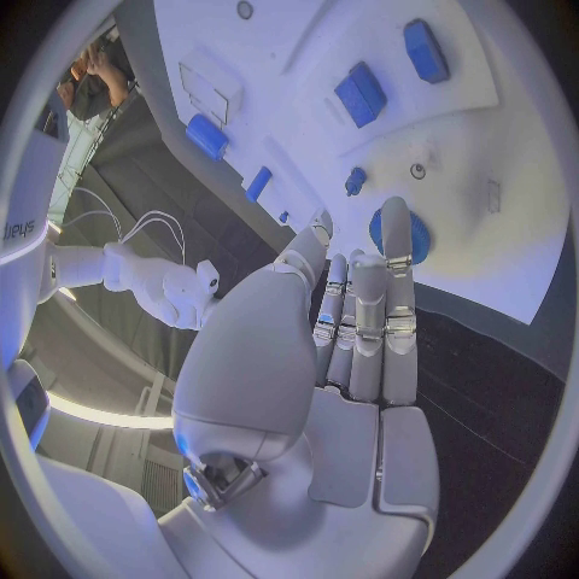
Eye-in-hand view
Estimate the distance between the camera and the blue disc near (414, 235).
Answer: Estimated at 4.3 inches.
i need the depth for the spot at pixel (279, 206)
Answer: Looks like 10.5 inches.
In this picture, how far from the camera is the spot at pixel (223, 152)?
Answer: It's roughly 8.8 inches from the lens.
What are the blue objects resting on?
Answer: The blue objects are resting on a white surface.
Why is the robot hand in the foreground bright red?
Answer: The robot hand in the foreground isn't red; it is grey.
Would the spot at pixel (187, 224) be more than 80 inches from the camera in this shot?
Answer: No.
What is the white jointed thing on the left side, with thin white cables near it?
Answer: It is a robot arm with a hand.
